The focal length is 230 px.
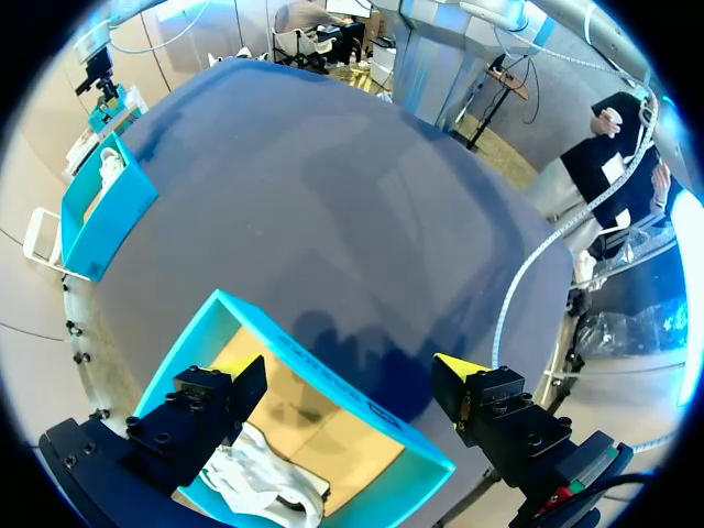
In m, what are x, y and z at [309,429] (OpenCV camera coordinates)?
(-0.066, 0.263, 0.313)

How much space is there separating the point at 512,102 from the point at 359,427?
8.233 ft

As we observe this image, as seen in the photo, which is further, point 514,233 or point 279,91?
point 279,91

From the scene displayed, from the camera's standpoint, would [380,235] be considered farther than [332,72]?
No

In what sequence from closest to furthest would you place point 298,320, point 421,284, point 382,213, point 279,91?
point 298,320
point 421,284
point 382,213
point 279,91

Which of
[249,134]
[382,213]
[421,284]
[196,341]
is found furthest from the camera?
[249,134]

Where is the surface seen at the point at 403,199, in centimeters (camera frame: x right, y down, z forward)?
(10.9, -14.3, 45.4)

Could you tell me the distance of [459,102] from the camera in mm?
719

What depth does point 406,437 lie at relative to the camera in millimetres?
220

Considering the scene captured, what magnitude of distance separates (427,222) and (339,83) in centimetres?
56.8

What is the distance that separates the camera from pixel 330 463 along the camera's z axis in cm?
29.4

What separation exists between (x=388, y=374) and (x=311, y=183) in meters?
0.39

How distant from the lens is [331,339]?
1.199 feet

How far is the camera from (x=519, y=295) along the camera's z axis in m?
0.42

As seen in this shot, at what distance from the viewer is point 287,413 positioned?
1.042 ft

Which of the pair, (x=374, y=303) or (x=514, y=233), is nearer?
(x=374, y=303)

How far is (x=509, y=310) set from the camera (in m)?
0.41

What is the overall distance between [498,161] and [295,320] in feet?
7.05

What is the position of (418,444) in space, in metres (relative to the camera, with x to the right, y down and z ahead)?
(0.086, 0.221, 0.222)

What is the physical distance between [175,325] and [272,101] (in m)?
0.64

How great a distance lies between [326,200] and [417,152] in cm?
26.9

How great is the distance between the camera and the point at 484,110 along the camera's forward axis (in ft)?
5.27

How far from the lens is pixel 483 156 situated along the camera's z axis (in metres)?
1.58
